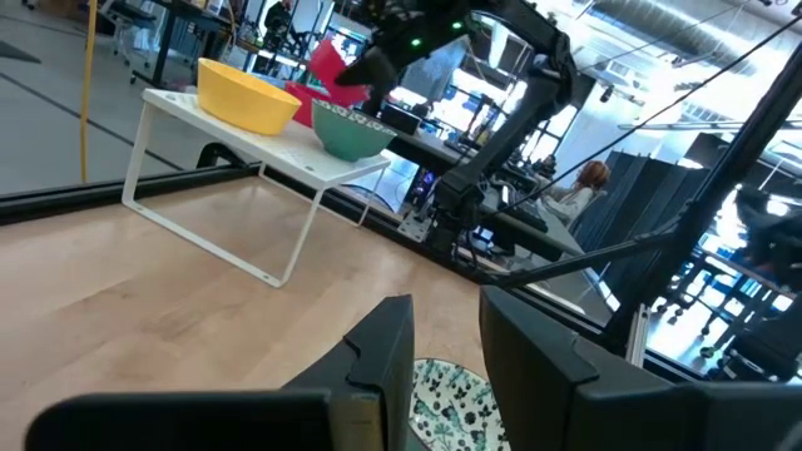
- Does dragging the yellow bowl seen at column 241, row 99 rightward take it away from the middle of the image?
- no
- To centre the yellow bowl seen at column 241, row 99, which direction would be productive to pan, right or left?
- left
